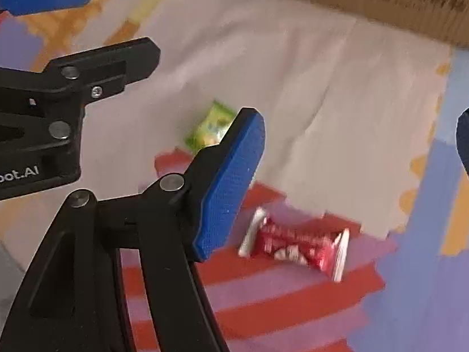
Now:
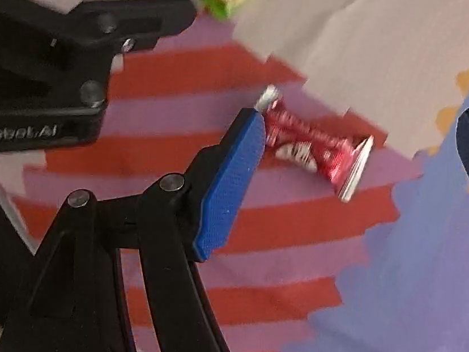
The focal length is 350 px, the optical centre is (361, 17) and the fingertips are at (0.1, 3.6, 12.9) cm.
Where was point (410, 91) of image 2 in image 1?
[372, 186]
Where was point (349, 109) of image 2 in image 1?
[325, 211]
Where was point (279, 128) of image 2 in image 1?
[272, 237]
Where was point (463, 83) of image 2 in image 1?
[417, 168]
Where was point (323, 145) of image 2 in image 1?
[307, 245]
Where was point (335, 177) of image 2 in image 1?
[323, 266]
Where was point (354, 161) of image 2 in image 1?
[336, 251]
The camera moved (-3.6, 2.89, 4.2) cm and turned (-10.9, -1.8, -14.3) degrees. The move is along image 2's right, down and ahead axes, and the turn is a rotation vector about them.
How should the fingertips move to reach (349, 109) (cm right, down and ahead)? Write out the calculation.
Same point in image 1: (325, 211)
Lens distortion: too large to triangulate
Depth by eye ~ 18.2 cm
Right of the camera = (x - centre x) * depth / focal length = (349 - 361) * 18.2 / 350 = -0.6 cm
Down from the camera = (y - centre y) * depth / focal length = (109 - 17) * 18.2 / 350 = 4.8 cm
From the fingertips = (right, down, depth) - fingertips = (-0.6, 4.8, 18.2) - (0.1, 3.6, 12.9) = (-0.7, 1.2, 5.3) cm
Between the fingers? no
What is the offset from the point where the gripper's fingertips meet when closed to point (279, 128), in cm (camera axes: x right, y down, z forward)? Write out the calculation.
Same point in image 1: (272, 237)
Lens distortion: too large to triangulate
Depth by eye ~ 15.4 cm
Right of the camera ~ -3.8 cm
Down from the camera ~ 5.1 cm
From the fingertips = (right, down, depth) - fingertips = (-3.8, 5.1, 15.4) - (0.1, 3.6, 12.9) = (-3.9, 1.5, 2.5) cm
Between the fingers? no
